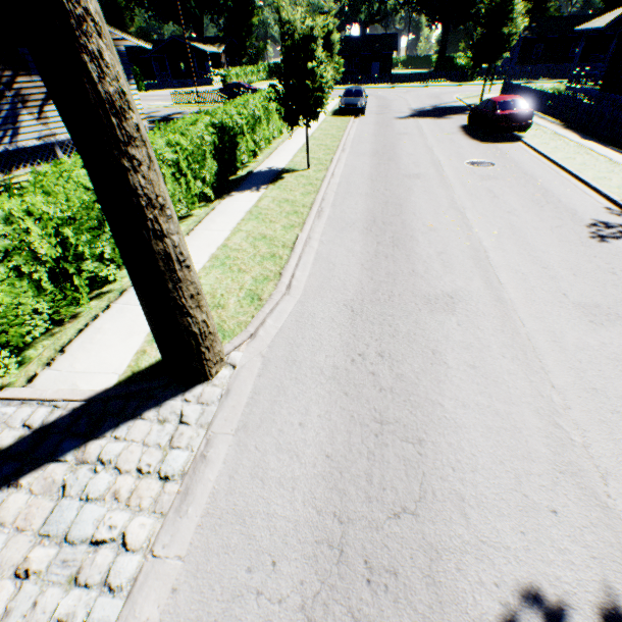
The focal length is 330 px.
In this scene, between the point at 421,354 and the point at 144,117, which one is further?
the point at 144,117

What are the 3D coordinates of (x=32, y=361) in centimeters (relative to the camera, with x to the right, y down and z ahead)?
(-463, 84, 548)

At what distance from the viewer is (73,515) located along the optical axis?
3.58 m

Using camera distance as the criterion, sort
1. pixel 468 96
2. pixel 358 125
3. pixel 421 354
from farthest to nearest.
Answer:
pixel 468 96
pixel 358 125
pixel 421 354

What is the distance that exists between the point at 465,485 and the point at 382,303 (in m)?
3.42

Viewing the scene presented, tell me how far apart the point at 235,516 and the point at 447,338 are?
407 cm

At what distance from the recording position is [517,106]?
52.7 ft

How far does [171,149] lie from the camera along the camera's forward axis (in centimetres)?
886

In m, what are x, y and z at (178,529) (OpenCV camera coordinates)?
(-1.37, 2.27, 3.43)

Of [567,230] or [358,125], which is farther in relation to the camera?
[358,125]

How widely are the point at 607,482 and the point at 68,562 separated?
5698mm

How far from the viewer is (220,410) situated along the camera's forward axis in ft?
15.0

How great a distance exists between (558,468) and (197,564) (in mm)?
4035

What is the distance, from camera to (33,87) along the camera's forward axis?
14.6 meters

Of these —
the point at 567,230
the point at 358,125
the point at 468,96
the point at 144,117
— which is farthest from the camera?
the point at 468,96

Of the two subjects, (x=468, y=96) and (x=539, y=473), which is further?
(x=468, y=96)

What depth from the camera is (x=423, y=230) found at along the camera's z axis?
8.71 m

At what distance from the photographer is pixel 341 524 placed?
3.41 metres

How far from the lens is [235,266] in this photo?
7465mm

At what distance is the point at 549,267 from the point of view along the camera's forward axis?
23.1ft

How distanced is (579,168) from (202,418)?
15.3 meters

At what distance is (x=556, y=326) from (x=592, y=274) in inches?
90.5

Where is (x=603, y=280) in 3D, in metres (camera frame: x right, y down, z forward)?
(5.96, -0.62, 6.58)
